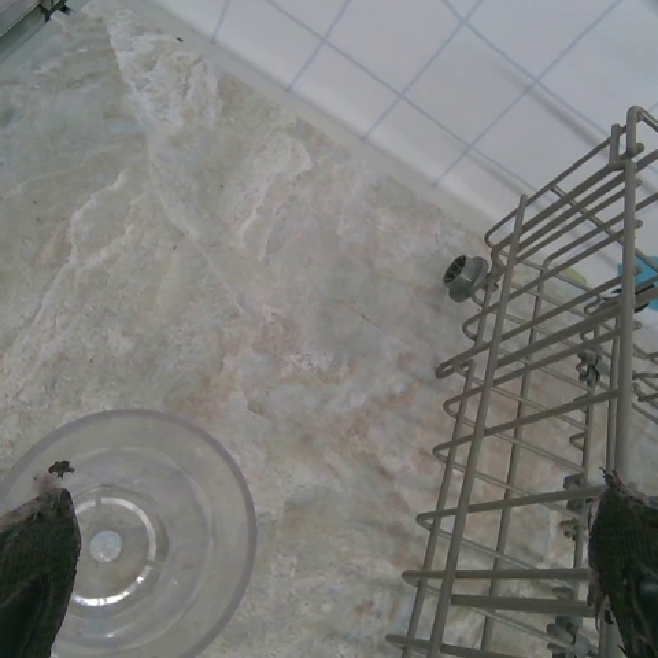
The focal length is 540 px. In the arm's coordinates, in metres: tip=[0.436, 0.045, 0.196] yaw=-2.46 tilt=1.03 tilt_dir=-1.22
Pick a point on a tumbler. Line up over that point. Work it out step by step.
Tumbler: at (125, 535)
Spot straight below the gripper: (143, 568)
Error right in the image ≈ -0.011 m
Error up in the image ≈ 0.014 m
Image right, in the arm's axes = (cos(yaw), sin(yaw)) = (cos(-2.46), sin(-2.46)) = (-0.777, -0.630)
Image up, in the arm's axes = (-sin(yaw), cos(yaw)) = (0.630, -0.777)
Move = error right · image right + error up · image up = -0.011 · (-0.777, -0.630) + 0.014 · (0.630, -0.777) = (0.017, -0.004) m
Target = tip + move = (0.436, 0.045) + (0.017, -0.004) = (0.453, 0.041) m
Distance to move = √(0.017² + (-0.004)²) = 0.017 m
Lined up before moving (within 0.02 m)? 0.017 < 0.02, so yes
